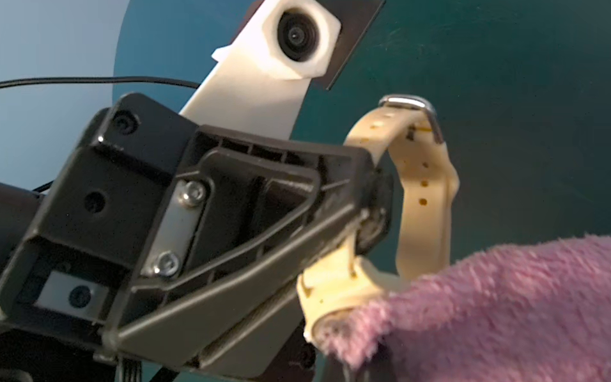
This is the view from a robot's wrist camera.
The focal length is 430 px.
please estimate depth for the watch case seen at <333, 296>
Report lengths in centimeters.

Roughly 10.6 cm from the viewpoint.

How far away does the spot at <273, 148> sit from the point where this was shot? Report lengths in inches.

Somewhere near 5.3 in.

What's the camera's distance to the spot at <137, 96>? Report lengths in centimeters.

I'd estimate 15.2 cm.

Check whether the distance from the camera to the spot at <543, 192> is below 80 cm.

yes

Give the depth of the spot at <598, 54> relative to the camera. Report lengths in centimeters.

It's about 32.8 cm away.

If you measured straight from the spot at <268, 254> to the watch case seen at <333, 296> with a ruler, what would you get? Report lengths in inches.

Around 0.8 in, point to point.

